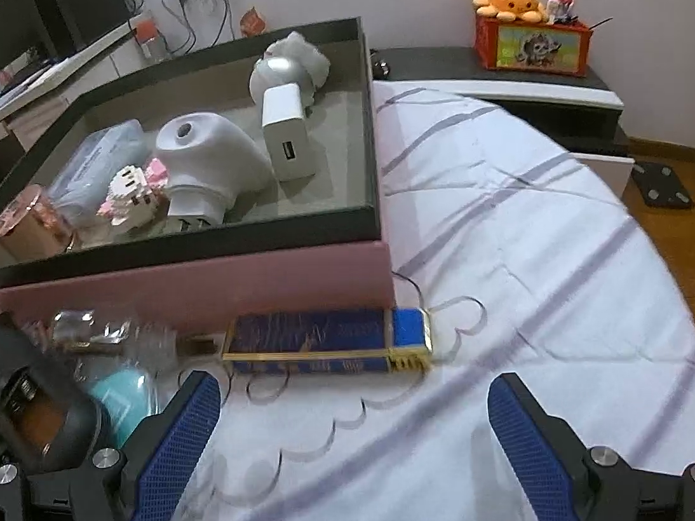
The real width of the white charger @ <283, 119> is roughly 2cm.
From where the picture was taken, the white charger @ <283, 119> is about 19cm away.
